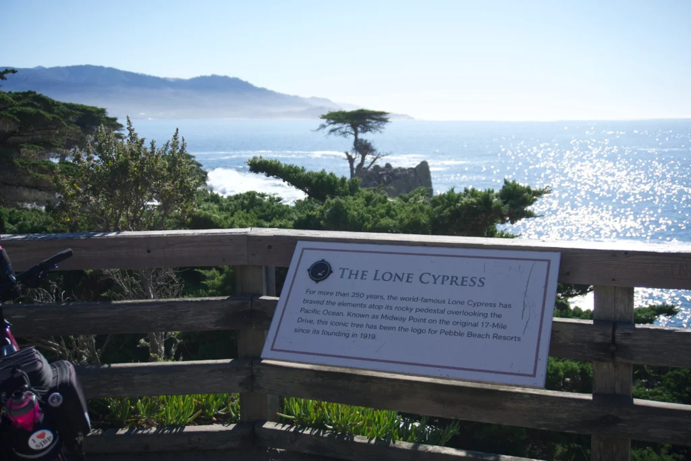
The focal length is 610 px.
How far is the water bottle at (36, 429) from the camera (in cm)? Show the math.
Endpoints: (28, 389), (28, 460)
Physical span ≈ 26.0 cm
Apparent span = 460 - 389 = 71 px
Depth = focal length * physical span / apparent span = 610 * 26.0 / 71 = 223.4 cm
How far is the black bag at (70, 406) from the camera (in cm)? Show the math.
Endpoints: (60, 360), (76, 440)
Physical span ≈ 31.5 cm
Apparent span = sqrt((76 - 60)^2 + (440 - 360)^2) = 82 px
Depth = focal length * physical span / apparent span = 610 * 31.5 / 82 = 234.3 cm
